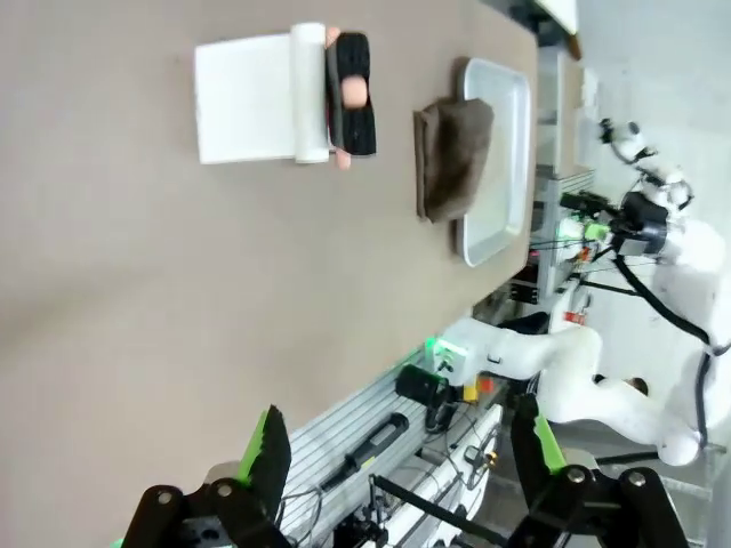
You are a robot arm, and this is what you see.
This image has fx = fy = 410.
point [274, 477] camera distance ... 11 cm
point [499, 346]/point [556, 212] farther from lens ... Point [556, 212]
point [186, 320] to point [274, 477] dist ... 28 cm
